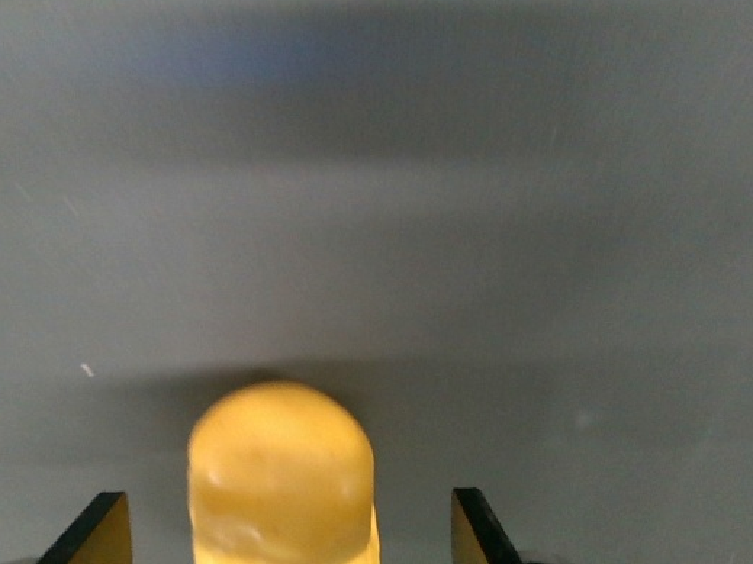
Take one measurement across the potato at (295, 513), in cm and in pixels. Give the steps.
True size ~ 5.3 cm
Edges: (191, 520), (375, 509)
Size in the image = sqrt((375 - 191)**2 + (520 - 509)**2) = 184 px
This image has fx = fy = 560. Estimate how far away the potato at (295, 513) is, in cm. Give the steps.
Depth = focal length * true size / size in the image = 560 * 5.3 / 184 = 16.1 cm
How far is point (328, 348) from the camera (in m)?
0.17
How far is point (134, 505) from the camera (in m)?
0.21
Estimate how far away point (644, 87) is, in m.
0.13
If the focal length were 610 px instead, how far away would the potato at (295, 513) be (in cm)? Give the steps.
Depth = focal length * true size / size in the image = 610 * 5.3 / 184 = 17.6 cm
